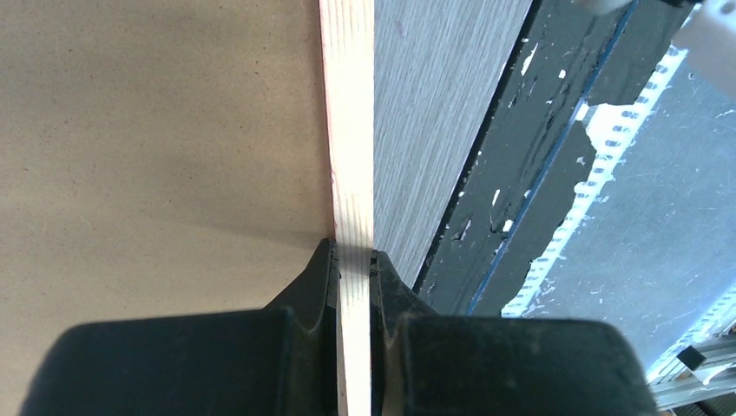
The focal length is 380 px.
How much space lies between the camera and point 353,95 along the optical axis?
11.4 centimetres

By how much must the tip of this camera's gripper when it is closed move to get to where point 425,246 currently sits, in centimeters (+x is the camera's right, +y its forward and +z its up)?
(4.6, 12.8, -1.0)

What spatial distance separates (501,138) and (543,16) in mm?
72

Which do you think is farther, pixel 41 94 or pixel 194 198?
pixel 194 198

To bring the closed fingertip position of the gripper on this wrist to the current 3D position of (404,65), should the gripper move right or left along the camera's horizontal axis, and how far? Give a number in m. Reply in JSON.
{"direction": "right", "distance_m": 0.023}

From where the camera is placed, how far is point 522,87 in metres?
0.225

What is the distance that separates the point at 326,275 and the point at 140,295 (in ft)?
0.563

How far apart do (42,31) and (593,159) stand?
321 millimetres

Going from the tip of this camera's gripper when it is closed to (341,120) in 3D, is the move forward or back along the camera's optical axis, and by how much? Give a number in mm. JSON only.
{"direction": "back", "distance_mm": 32}

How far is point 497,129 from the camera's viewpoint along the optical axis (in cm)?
23.7

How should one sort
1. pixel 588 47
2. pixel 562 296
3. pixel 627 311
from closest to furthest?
pixel 588 47 → pixel 562 296 → pixel 627 311

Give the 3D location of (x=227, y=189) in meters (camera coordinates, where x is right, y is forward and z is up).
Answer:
(-0.075, 0.200, 0.010)

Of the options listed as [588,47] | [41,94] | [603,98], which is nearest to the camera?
[41,94]

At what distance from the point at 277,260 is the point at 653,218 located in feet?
1.115

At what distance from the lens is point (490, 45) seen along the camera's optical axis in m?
0.205

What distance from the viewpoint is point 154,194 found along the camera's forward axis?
0.624 ft

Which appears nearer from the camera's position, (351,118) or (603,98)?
(351,118)

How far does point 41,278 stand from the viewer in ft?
0.657

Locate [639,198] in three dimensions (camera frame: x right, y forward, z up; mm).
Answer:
(233, 320, 8)

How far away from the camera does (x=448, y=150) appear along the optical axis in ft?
0.772

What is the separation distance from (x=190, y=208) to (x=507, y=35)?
0.642ft

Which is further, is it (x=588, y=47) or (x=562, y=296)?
(x=562, y=296)

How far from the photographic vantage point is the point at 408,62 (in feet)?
0.643

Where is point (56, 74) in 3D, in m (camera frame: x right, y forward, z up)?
(-0.125, 0.150, 0.054)

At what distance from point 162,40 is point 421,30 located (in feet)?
0.390

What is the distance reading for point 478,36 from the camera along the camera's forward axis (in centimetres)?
19.9

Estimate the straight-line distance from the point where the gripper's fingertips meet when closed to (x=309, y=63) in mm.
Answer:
94
